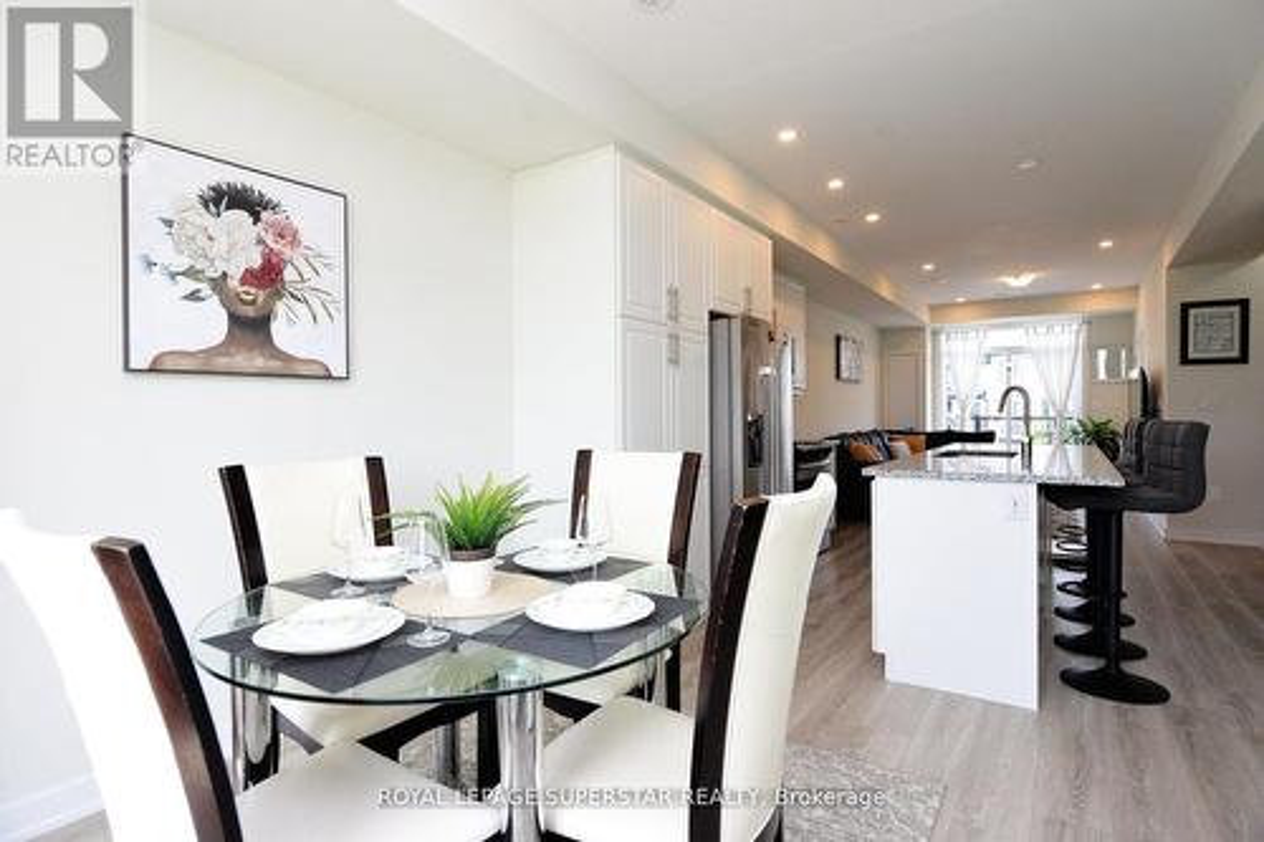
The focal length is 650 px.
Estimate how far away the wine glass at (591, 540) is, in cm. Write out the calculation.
Edge pixels: (580, 495), (604, 562)
Real size: about 17.7 cm
Apparent size = sqrt((604 - 580)^2 + (562 - 495)^2) = 71 px
Depth = focal length * real size / apparent size = 650 * 17.7 / 71 = 162.0 cm
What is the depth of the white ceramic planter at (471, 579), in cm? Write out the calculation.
Edge pixels: (442, 571), (495, 571)
Real size: about 11.8 cm
Apparent size = 495 - 442 = 53 px
Depth = focal length * real size / apparent size = 650 * 11.8 / 53 = 144.7 cm
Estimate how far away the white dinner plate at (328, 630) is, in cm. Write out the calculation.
Edge pixels: (252, 635), (405, 621)
Real size: about 28.8 cm
Apparent size = sqrt((405 - 252)^2 + (635 - 621)^2) = 154 px
Depth = focal length * real size / apparent size = 650 * 28.8 / 154 = 121.6 cm
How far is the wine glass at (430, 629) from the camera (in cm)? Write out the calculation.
Edge pixels: (429, 517), (429, 647)
Real size: about 26.8 cm
Apparent size = 647 - 517 = 130 px
Depth = focal length * real size / apparent size = 650 * 26.8 / 130 = 134.0 cm
